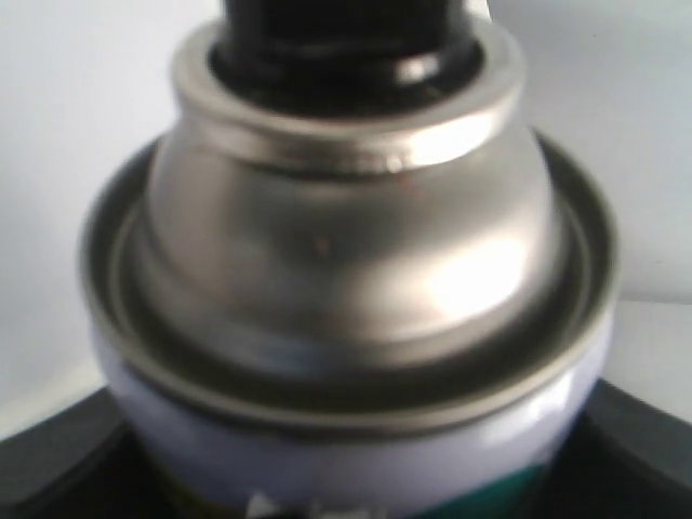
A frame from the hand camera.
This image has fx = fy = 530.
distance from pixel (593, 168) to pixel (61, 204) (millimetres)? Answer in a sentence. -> The straight-line distance between pixel (593, 168) and pixel (61, 204) is 549 mm.
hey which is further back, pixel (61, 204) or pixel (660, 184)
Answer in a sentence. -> Between pixel (61, 204) and pixel (660, 184), the more distant from the lens is pixel (660, 184).
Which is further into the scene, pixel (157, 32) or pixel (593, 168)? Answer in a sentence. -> Of the pair pixel (157, 32) and pixel (593, 168), the one farther out is pixel (593, 168).
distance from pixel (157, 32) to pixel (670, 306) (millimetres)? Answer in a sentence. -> The estimated distance from pixel (670, 306) to pixel (157, 32) is 596 mm.
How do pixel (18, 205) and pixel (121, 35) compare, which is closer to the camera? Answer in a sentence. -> When pixel (18, 205) and pixel (121, 35) are compared by distance to the camera, the closer is pixel (18, 205).
